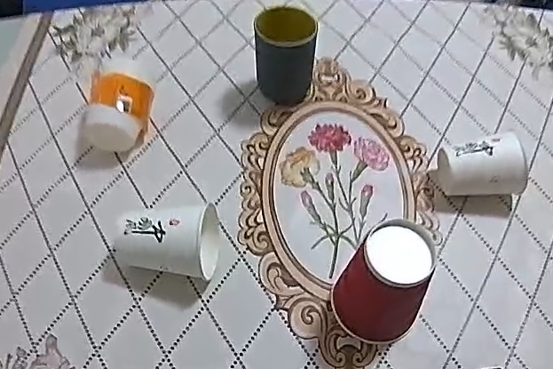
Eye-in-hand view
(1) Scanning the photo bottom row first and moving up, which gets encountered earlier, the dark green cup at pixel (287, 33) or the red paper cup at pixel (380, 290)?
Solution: the red paper cup
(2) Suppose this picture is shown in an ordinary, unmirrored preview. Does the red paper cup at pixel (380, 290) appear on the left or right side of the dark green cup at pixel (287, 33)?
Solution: right
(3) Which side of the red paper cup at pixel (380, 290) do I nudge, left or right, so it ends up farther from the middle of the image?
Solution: left
